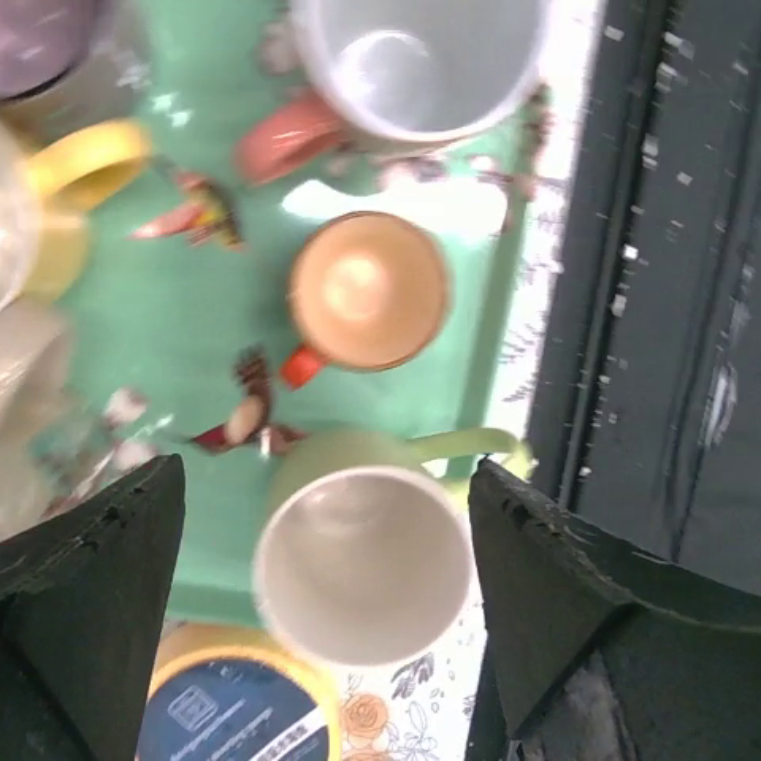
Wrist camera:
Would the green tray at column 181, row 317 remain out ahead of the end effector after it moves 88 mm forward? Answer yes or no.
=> yes
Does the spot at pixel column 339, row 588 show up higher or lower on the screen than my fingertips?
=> lower
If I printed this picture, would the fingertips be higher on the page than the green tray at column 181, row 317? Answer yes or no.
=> no
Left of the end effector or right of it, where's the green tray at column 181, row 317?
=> left
